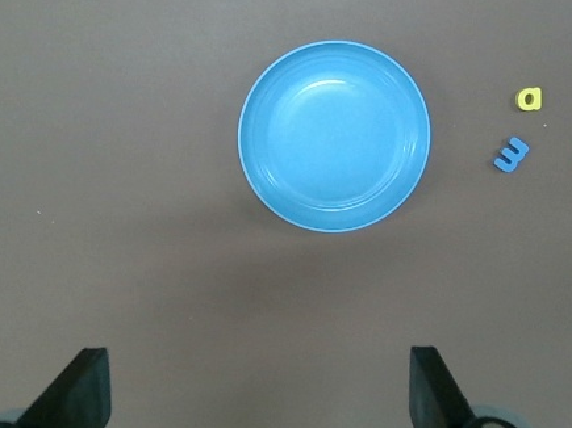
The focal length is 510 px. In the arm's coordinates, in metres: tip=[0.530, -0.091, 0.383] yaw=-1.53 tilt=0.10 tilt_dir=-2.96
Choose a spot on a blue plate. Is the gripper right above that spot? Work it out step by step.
Blue plate: pixel (334, 120)
Spot straight below the gripper: (278, 157)
Error right in the image ≈ 0.061 m
Error up in the image ≈ 0.038 m
Image right, in the arm's axes = (cos(yaw), sin(yaw)) = (cos(-1.53), sin(-1.53)) = (0.041, -0.999)
Image up, in the arm's axes = (-sin(yaw), cos(yaw)) = (0.999, 0.041)
Move = error right · image right + error up · image up = 0.061 · (0.041, -0.999) + 0.038 · (0.999, 0.041) = (0.040, -0.059) m
Target = tip + move = (0.530, -0.091) + (0.040, -0.059) = (0.570, -0.150) m
Distance to move = √(0.040² + (-0.059)²) = 0.071 m
Lined up (within 0.02 m)? 0.071 ≥ 0.02, so no
